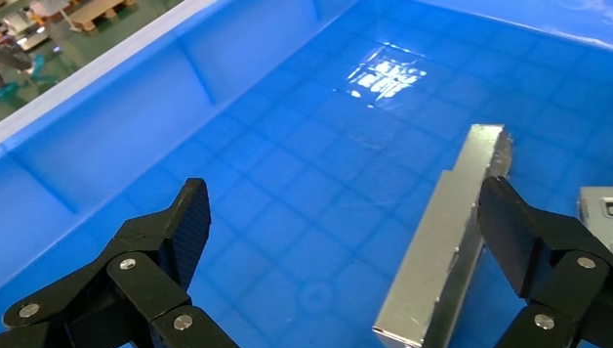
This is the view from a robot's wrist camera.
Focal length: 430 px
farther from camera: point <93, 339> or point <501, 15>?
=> point <501, 15>
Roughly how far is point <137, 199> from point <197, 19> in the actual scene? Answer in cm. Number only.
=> 13.0
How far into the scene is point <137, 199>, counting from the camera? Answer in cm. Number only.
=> 29.4
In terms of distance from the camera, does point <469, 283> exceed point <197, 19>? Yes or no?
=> no
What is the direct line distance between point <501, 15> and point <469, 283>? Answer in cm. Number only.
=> 22.5
